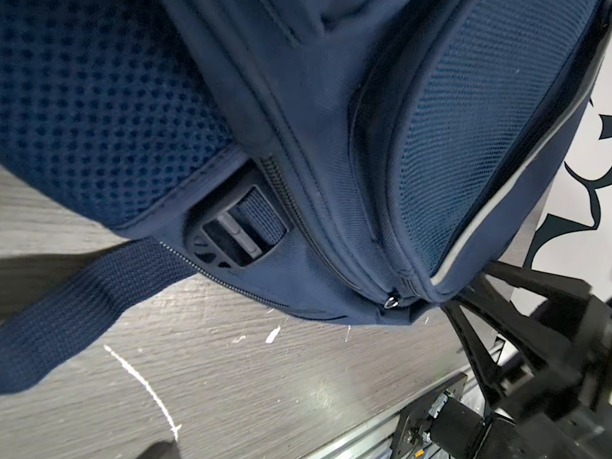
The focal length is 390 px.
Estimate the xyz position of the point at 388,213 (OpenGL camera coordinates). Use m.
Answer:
(0.030, 0.005, -0.133)

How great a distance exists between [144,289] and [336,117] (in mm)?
116

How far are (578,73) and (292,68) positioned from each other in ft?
0.529

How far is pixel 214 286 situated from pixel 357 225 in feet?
0.320

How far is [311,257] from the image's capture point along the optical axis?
0.147 metres

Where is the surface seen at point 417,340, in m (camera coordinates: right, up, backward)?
(0.127, -0.116, -0.417)

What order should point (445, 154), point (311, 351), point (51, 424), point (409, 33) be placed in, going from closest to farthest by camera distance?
point (409, 33) → point (445, 154) → point (51, 424) → point (311, 351)

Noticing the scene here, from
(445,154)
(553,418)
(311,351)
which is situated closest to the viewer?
(445,154)

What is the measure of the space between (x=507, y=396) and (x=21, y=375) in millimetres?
229

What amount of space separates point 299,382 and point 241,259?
0.583ft

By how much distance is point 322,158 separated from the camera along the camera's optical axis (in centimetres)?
11.1

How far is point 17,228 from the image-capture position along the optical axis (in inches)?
5.59

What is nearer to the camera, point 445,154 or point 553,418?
point 445,154

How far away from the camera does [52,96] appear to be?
0.084 meters

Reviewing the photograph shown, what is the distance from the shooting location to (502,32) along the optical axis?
0.411 feet

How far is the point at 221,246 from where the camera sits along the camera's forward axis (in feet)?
0.412

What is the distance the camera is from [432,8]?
4.14 inches

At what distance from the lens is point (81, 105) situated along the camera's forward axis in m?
0.087

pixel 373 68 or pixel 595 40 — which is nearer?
pixel 373 68

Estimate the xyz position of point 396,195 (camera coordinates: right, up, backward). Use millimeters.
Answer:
(31, 11, -129)

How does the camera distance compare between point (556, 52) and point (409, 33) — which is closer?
point (409, 33)

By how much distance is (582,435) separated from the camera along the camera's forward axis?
18.5 centimetres

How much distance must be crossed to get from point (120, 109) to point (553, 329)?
0.767 feet
